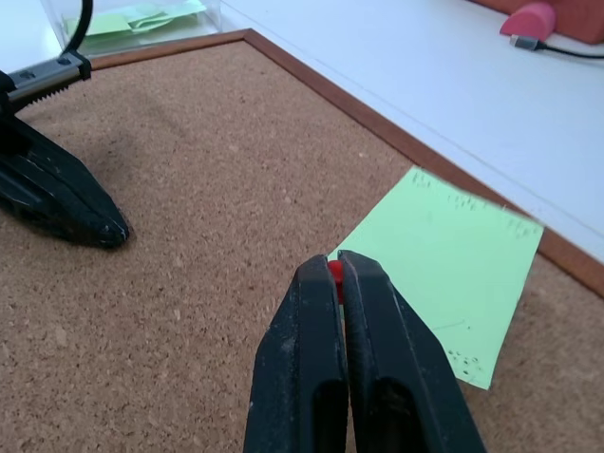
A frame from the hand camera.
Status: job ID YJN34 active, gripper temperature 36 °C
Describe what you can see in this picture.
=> Dark gripper fingers hold a small red object at the edge of a light green paper note on a wood-framed corkboard, with a black tool-like object to the left and a white surface behind.
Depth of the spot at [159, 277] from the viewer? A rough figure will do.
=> Along the camera's viewing axis, the spot at [159, 277] is 15 cm out.
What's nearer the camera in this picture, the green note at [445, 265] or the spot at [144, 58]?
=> Measured from the camera, the closer of the green note at [445, 265] and the spot at [144, 58] is the green note at [445, 265].
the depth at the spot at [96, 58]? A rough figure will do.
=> The distance from the camera to the spot at [96, 58] is 28 cm.
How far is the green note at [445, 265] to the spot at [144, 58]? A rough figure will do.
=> Measured in 3D, the distance from the green note at [445, 265] to the spot at [144, 58] is 27 cm.
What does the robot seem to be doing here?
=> Pinning a note to a corkboard
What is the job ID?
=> YJN34
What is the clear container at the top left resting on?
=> The white surface
